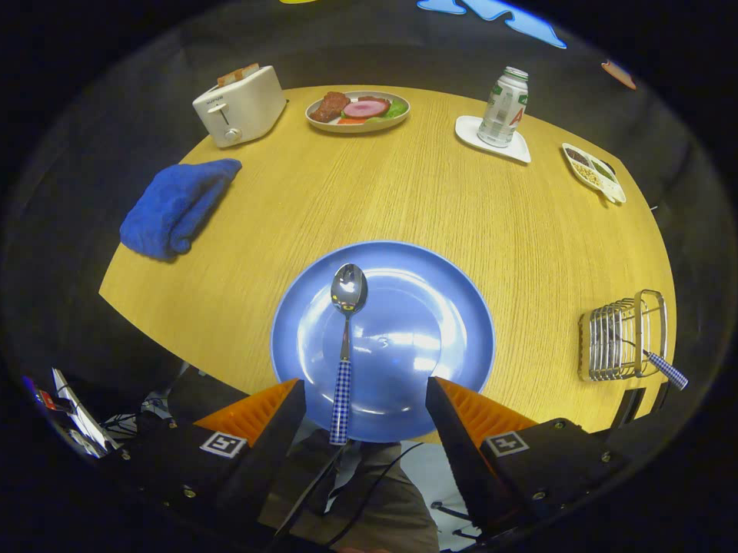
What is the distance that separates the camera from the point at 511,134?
324 mm

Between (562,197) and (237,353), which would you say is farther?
(562,197)

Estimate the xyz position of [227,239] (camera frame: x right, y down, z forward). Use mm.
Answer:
(-187, -59, 295)

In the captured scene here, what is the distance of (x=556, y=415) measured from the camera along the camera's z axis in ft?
0.593

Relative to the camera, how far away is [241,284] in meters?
0.266

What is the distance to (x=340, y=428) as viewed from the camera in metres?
0.161

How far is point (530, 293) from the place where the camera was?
0.816 feet

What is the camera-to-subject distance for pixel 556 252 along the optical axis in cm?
27.1

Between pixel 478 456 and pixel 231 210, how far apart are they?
0.396 metres

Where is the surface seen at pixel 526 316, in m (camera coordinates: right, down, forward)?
(0.174, 0.049, 0.237)

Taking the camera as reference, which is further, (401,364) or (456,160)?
(456,160)

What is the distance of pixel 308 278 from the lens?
236 mm

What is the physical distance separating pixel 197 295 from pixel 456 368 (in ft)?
1.015

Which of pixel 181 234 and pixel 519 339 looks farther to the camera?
pixel 181 234

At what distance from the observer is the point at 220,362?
228 mm

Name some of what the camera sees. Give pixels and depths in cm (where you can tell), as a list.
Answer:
- white toaster [240, 106]
- wire cutlery holder [619, 336]
- small divided dish [593, 172]
- blue cloth [176, 206]: 24.4 cm
- blue plate [426, 307]: 23.8 cm
- white coaster [513, 152]: 34.8 cm

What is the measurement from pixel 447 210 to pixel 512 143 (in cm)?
27.4

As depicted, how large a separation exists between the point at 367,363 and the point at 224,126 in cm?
51.0
